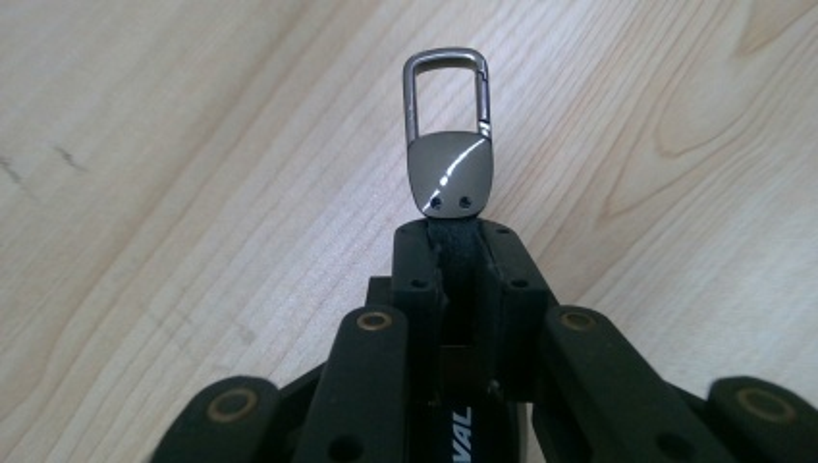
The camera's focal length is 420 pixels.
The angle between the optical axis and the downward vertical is 6 deg.
